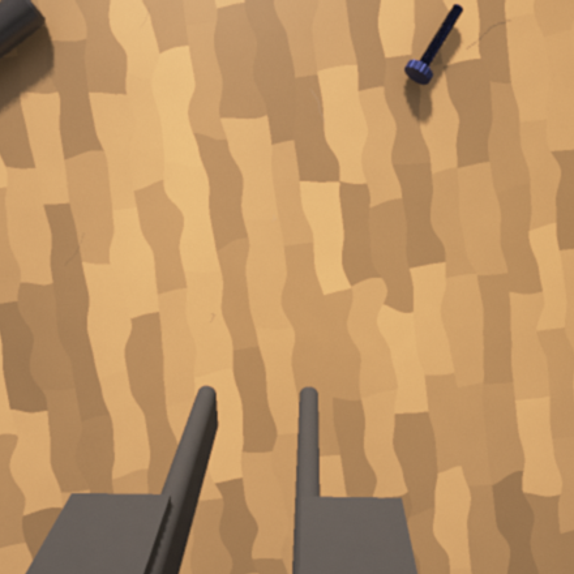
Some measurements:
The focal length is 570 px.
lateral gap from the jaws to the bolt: 4.5 centimetres right
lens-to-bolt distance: 18.5 centimetres
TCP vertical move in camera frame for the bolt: Up
